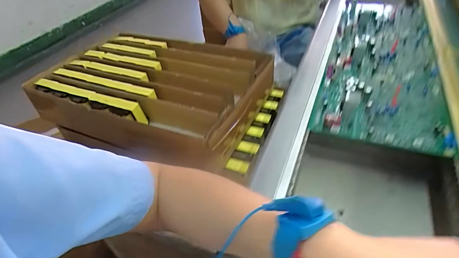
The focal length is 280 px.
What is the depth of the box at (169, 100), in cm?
49.3
